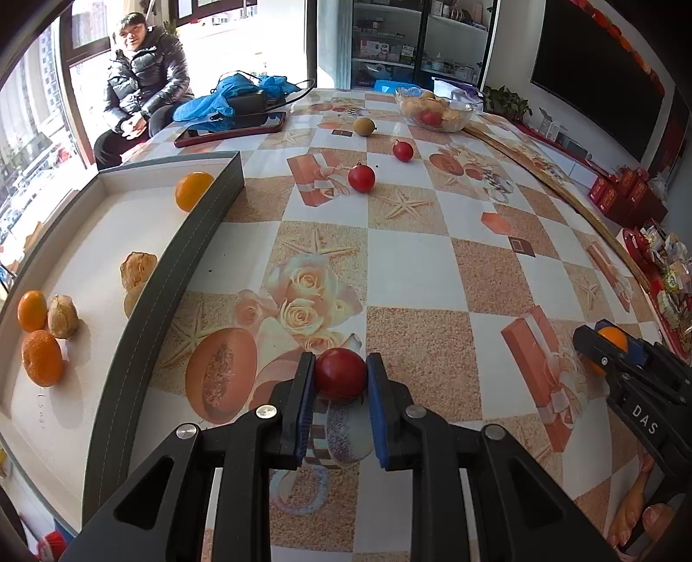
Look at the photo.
closest between the point at 251,269 and the point at 135,411:
the point at 135,411
farther target (the point at 444,268, the point at 284,511):
the point at 444,268
depth to the point at 195,378:
12.0 cm
d(the point at 444,268, the point at 251,269):
12.6 cm
